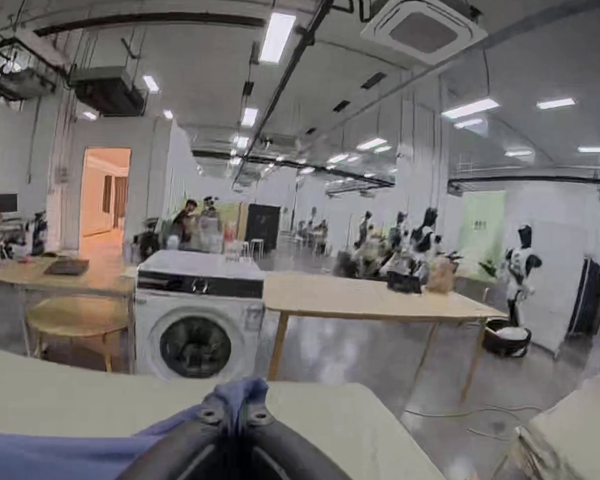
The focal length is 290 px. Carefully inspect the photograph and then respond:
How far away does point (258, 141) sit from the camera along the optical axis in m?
8.179

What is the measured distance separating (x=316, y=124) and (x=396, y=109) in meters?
3.229

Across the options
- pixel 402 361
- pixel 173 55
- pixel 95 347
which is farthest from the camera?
pixel 173 55

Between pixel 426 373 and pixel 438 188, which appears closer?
pixel 426 373

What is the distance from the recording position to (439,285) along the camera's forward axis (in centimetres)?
214.0

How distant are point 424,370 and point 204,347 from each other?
2070 mm

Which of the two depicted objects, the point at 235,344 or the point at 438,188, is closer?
the point at 235,344

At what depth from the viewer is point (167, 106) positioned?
7658mm

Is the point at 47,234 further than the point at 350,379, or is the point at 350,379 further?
the point at 47,234

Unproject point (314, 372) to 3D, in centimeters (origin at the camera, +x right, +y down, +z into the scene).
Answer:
(15.3, 106.7, 218.8)

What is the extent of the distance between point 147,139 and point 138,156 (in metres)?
0.417

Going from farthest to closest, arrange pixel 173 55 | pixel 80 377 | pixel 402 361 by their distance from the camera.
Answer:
pixel 173 55
pixel 402 361
pixel 80 377

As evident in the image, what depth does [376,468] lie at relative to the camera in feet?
1.795

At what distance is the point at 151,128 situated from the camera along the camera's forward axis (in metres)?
5.285

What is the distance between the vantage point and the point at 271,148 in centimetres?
844.2

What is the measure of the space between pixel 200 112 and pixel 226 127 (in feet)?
3.032

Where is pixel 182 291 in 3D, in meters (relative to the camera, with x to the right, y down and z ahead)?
(-0.500, 0.219, 1.143)

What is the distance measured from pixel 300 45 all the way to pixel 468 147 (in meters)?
6.846

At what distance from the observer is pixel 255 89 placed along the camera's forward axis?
26.511 feet

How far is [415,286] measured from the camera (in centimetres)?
200.8

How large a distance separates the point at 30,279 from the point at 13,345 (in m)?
1.030

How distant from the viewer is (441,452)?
124.8 centimetres

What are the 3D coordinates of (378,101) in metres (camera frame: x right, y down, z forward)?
(2.010, -3.301, 6.377)
